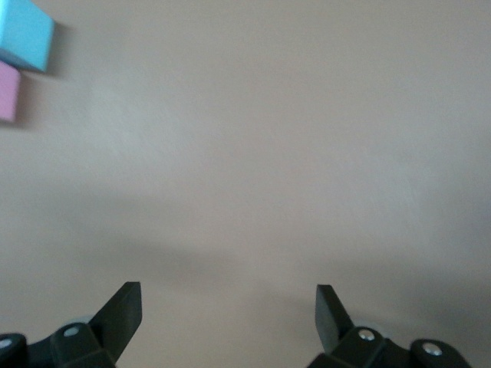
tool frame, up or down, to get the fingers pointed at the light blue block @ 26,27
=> up
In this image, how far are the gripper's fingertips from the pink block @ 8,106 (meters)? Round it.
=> around 0.35 m
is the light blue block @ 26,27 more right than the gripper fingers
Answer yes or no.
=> no
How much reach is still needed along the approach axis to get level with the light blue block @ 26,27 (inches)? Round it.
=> around 7 in
